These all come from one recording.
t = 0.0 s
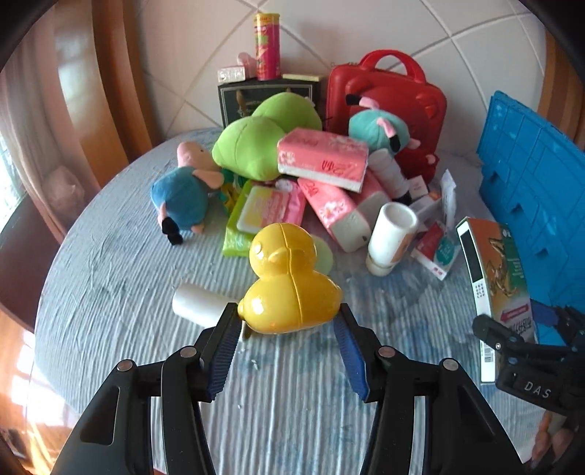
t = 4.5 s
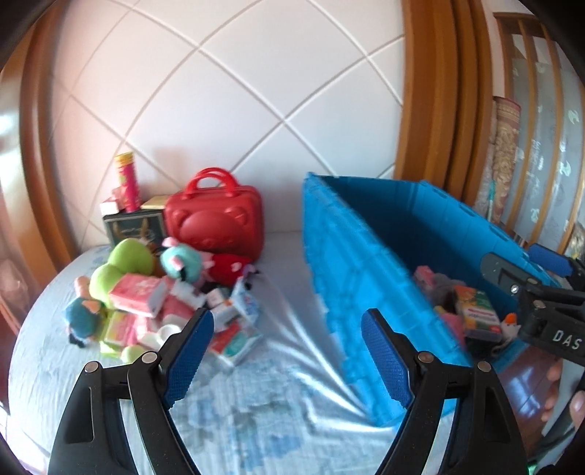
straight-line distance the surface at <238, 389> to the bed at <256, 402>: 4.7 cm.
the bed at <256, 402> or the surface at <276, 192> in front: The bed at <256, 402>.
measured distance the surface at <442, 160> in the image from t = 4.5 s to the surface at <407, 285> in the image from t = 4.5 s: 76.7 cm.
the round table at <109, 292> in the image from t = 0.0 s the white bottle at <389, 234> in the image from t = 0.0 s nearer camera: The white bottle.
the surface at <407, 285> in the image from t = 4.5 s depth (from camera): 20.9 cm.
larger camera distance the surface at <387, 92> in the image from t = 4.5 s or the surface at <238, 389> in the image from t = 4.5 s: The surface at <387, 92> in the image from t = 4.5 s.
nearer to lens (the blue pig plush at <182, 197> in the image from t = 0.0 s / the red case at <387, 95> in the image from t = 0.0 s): The blue pig plush.
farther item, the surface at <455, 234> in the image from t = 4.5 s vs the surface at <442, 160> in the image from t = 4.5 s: The surface at <442, 160> in the image from t = 4.5 s.
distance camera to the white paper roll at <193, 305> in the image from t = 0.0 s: 24.5 cm.
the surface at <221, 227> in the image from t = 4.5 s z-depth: 61.0 cm.
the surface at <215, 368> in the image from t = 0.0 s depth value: 7.0 cm.
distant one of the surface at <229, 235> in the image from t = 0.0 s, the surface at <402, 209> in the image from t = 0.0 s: The surface at <229, 235> in the image from t = 0.0 s.
